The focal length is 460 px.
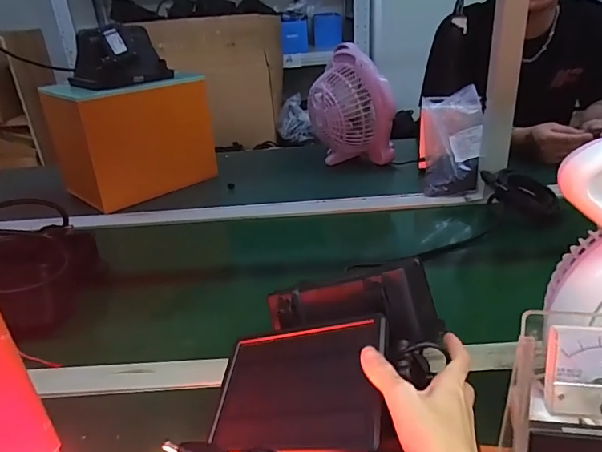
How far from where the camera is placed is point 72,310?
0.708 metres

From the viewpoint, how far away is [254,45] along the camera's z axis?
6.573 ft

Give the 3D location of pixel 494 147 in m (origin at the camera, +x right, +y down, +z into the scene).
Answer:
(0.375, -0.151, 0.886)

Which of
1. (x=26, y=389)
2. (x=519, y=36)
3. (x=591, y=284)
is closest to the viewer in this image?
(x=26, y=389)

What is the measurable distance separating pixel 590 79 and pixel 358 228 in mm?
873

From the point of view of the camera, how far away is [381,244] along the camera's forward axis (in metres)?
1.133

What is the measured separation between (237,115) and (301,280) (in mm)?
1207

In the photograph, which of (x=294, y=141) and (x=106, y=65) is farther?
(x=294, y=141)

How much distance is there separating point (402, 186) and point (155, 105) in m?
0.604

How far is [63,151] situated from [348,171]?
2.214ft

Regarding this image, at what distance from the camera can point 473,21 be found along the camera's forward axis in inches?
42.31

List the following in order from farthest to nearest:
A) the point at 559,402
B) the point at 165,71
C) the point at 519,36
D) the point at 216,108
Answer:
1. the point at 216,108
2. the point at 165,71
3. the point at 519,36
4. the point at 559,402

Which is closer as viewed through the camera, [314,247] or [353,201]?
[353,201]

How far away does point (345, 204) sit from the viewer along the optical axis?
0.977 meters

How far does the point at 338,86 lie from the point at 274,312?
72.3 centimetres

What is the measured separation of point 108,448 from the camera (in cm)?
48.1

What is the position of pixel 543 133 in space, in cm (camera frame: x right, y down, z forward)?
(56.0, -21.4, 106.2)

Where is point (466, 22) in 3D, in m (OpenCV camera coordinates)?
(0.388, -0.478, 1.075)

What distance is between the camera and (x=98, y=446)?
475 mm

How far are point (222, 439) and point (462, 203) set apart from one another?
0.700m

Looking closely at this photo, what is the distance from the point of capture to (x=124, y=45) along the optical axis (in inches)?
36.49

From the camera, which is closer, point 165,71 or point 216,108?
point 165,71

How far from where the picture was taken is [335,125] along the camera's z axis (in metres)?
1.087
